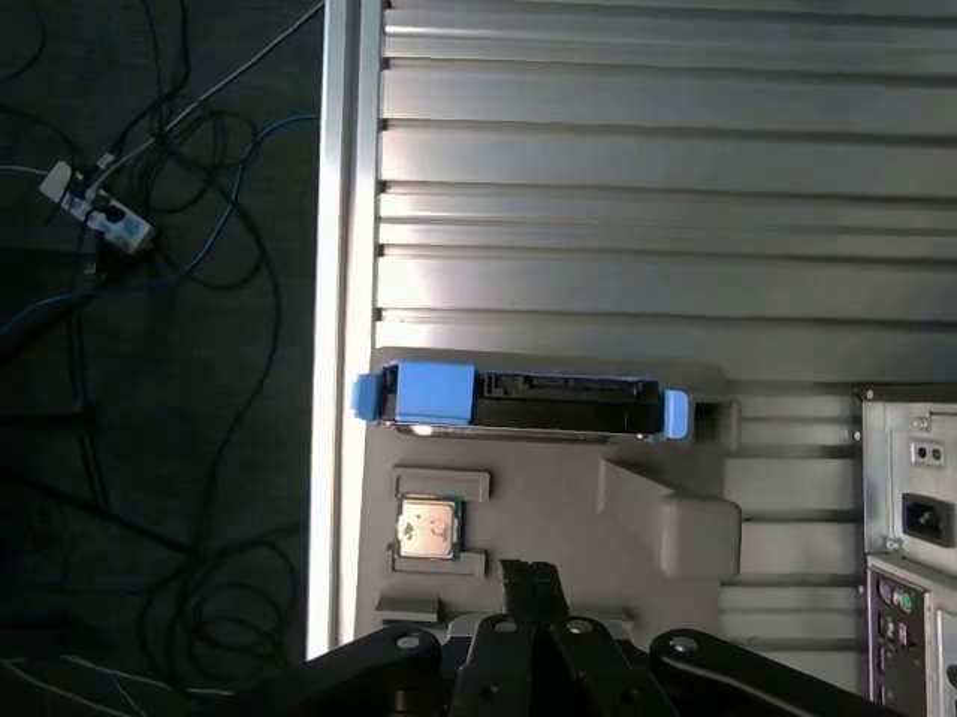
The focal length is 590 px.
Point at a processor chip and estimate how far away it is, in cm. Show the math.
Pixel: (426, 534)
Endpoints: (426, 558), (431, 497)
Size in pixels = √((431 − 426)² + (558 − 497)²) = 61 px
Actual size ≈ 3.5 cm
Distance from the camera = focal length × actual size / size in pixels = 590 × 3.5 / 61 = 33.9 cm
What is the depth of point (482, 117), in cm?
36.3
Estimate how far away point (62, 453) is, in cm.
111.6
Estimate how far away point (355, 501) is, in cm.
35.8
